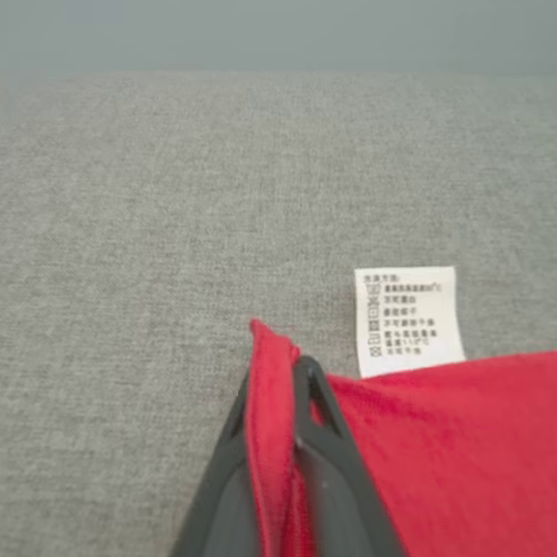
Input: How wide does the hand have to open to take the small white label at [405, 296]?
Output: Around 0.026m, I'd say.
